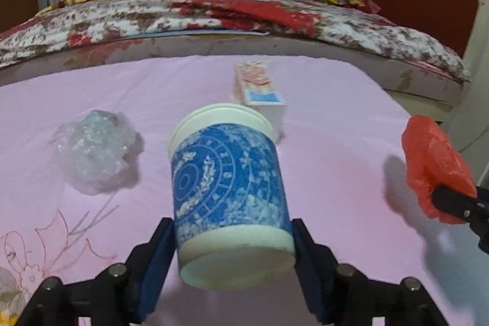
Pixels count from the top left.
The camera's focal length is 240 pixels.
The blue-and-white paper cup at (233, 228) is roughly 5 centimetres across.
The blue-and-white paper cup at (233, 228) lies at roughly 9 centimetres from the camera.
